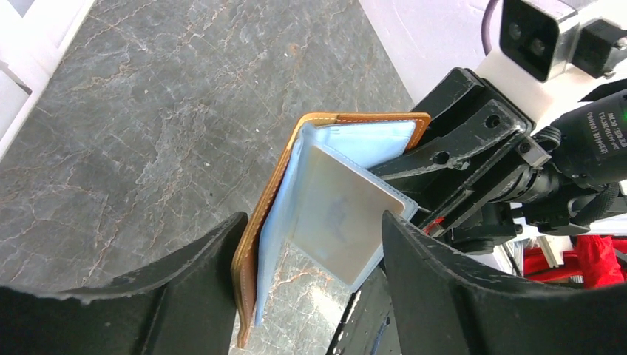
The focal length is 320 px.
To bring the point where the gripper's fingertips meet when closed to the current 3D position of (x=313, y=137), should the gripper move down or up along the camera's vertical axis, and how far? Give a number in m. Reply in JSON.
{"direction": "up", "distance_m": 0.038}

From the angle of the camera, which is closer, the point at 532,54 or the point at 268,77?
the point at 532,54

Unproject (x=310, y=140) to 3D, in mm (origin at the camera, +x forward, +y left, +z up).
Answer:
(151, 4, 18)

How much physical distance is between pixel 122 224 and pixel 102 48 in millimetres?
135

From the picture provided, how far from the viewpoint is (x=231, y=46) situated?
1.096 ft

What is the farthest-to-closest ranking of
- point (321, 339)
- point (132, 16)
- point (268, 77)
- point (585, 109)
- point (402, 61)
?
point (402, 61)
point (268, 77)
point (321, 339)
point (132, 16)
point (585, 109)

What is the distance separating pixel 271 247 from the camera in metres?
0.14

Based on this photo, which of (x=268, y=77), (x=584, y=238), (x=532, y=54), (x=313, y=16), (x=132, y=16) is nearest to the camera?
(x=532, y=54)

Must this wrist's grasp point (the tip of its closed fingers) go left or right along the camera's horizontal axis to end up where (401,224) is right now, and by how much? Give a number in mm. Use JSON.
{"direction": "right", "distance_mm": 33}

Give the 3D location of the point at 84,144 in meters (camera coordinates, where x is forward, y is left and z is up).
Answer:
(0.217, 0.161, 0.023)

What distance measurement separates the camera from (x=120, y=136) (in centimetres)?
23.6

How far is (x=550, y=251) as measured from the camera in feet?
4.00

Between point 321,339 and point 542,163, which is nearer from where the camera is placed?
point 542,163

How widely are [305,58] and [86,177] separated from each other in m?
0.30

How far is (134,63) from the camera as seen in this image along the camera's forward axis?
255 mm

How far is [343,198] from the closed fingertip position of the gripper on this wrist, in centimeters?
1.9

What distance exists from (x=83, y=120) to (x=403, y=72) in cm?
57.0

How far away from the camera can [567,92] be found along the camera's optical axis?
0.17 m

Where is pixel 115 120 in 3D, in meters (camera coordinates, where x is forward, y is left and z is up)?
(0.236, 0.151, 0.043)

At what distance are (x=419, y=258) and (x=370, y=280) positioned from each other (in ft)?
1.11

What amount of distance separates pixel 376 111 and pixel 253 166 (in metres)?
0.28

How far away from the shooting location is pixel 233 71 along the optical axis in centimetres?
32.8

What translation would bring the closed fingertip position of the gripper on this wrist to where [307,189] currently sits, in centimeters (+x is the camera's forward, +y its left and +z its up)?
(1.3, 0.4, 1.3)

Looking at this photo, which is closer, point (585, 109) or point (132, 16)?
point (585, 109)

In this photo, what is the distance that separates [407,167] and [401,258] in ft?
0.27

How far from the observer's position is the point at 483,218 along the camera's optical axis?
1.292 ft

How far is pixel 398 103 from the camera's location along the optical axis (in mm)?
600
